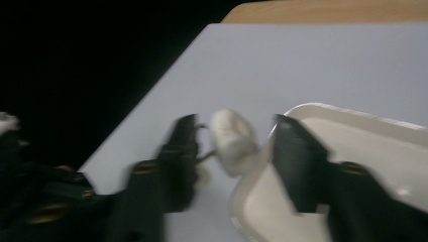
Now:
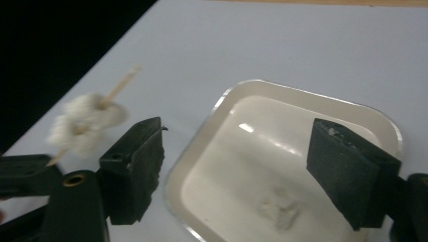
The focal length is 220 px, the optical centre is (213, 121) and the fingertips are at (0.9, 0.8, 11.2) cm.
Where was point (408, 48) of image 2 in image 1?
out of view
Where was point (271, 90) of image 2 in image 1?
[329, 112]
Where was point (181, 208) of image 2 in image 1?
[246, 225]
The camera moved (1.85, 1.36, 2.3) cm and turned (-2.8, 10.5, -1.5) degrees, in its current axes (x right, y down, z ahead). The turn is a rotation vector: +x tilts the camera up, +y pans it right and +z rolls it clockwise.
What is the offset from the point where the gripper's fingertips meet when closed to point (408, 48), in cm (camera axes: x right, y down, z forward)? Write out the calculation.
Same point in image 1: out of view, so can't triangulate
Estimated depth ≈ 19.9 cm
Right of the camera ≈ 17.8 cm
Down from the camera ≈ -6.7 cm
From the fingertips = (right, down, depth) − fingertips = (17.8, -6.7, 19.9) − (0.9, 0.8, 11.2) = (16.9, -7.5, 8.7) cm
Between the fingers? no
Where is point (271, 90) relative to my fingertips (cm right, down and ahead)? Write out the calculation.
Same point in image 1: (329, 112)
Lens distortion: small
Without the rotation = (329, 112) rotated by (2.8, -10.5, 1.5) degrees = (282, 105)
Shift in y = 105 − 90 = 15 px
Pixels from centre = 105 − 121 = -16 px
Depth = (focal length × move down − pixels from centre × move ahead) / shift = (220 × 1.36 − (-16) × 2.3) / 15 = (299.2 − (-36.8)) / 15 = 336 / 15 = 22.4 cm
Right of the camera = (x − centre x) × depth / focal length = (271 − 213) × 22.4 / 220 = 5.9 cm
Down from the camera = (y − centre y) × depth / focal length = (90 − 121) × 22.4 / 220 = -3.2 cm
From the fingertips = (right, down, depth) − fingertips = (5.9, -3.2, 22.4) − (0.9, 0.8, 11.2) = (5.0, -4.0, 11.2) cm
Between the fingers? no
